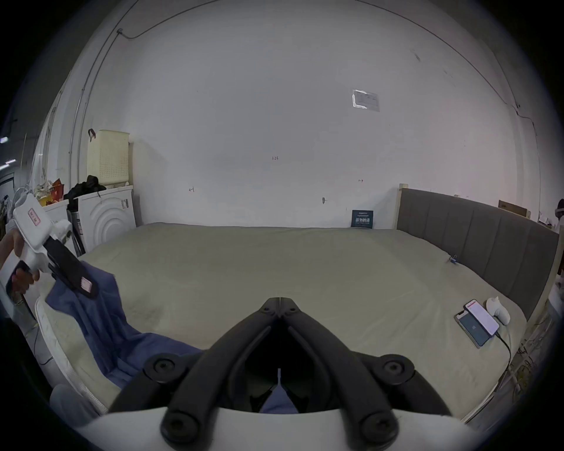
Q: Let me check the distance from point (x=272, y=215) to point (x=190, y=287). [millimeters] Digits only.
A: 804
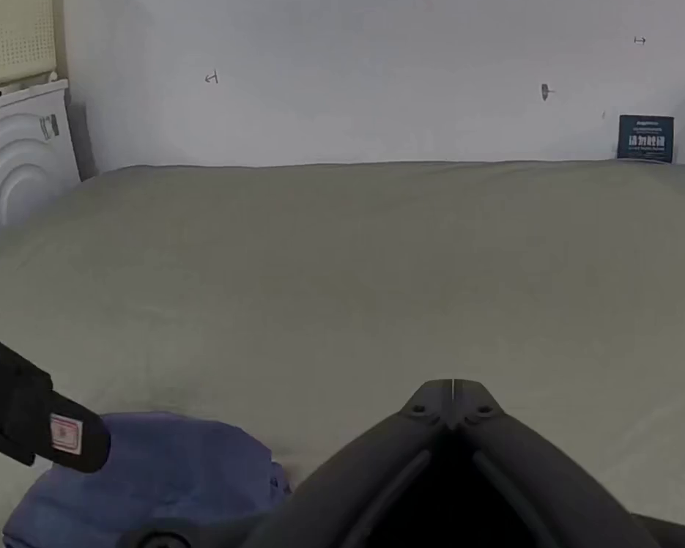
Q: Let me check the distance from point (x=152, y=165) to point (x=593, y=94). [millimeters] Digits only.
A: 1445
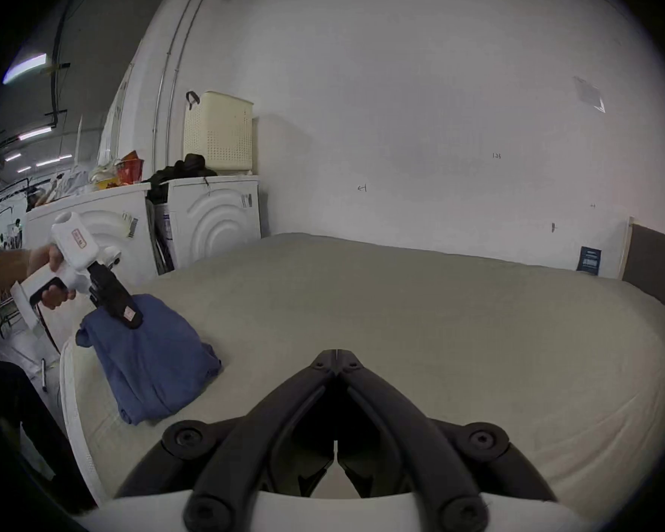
Q: Let me check the distance from point (x=361, y=231) to point (x=187, y=278). [millimeters] Digits only.
A: 821
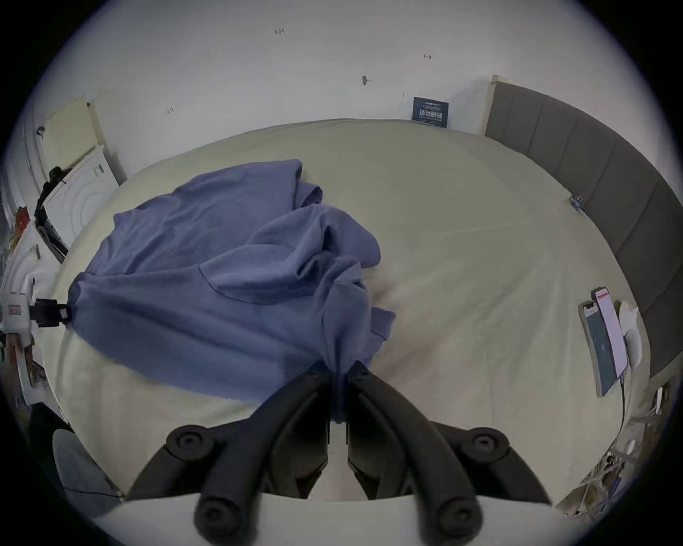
Q: Let me check the distance from point (x=358, y=394) to point (x=249, y=233). [millimeters] Digits only.
A: 211
